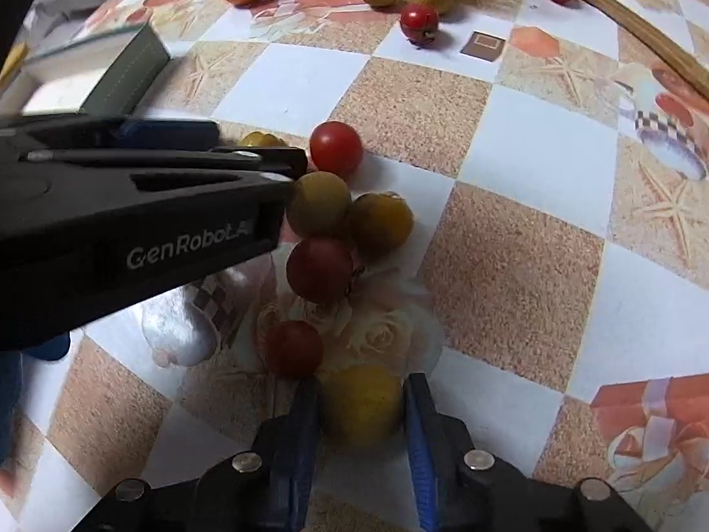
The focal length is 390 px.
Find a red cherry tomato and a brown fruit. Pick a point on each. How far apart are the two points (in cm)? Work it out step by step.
Red cherry tomato: pixel (336, 146), depth ~ 14.5 cm
Brown fruit: pixel (381, 220), depth ~ 12.9 cm
Difference across the image ~ 3.7 cm
Depth difference = 14.5 - 12.9 = 1.6 cm
Total distance = sqrt(difference across the image**2 + depth difference**2) = sqrt(3.7**2 + 1.6**2) = 4.0 cm
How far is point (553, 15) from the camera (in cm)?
17.9
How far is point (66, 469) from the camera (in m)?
0.134
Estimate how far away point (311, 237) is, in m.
0.130
